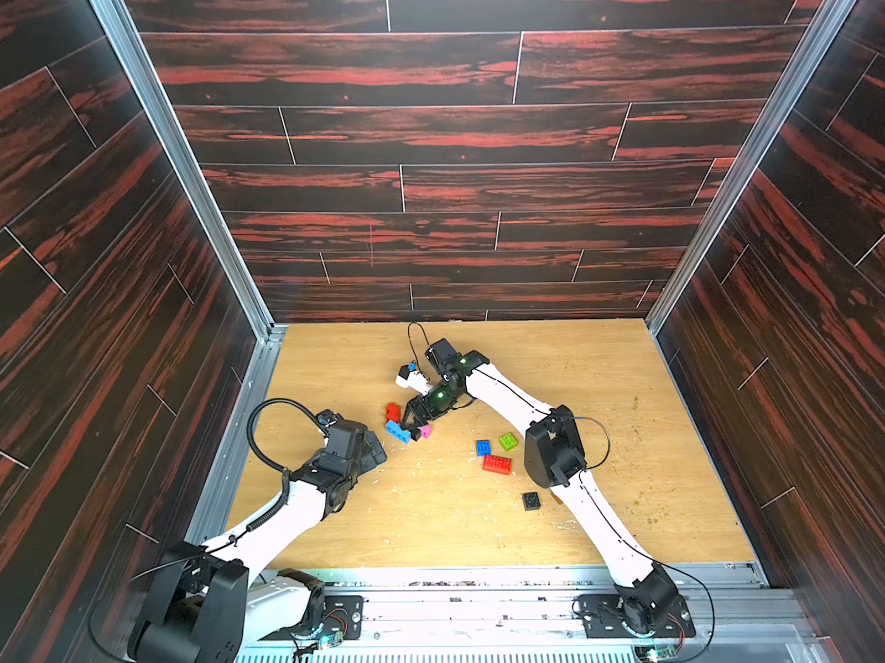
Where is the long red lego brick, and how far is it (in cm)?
(495, 464), 93.1 cm
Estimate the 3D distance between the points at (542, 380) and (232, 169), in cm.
89.7
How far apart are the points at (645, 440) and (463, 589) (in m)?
0.563
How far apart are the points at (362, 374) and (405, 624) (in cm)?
60.5
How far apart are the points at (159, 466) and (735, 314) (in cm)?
126.6
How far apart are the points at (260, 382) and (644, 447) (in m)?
1.015
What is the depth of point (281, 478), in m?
0.604
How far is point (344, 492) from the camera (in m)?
0.659
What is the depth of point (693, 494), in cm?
90.9
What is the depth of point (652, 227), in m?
0.984
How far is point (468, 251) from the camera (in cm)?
103.6
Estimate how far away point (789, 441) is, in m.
0.773
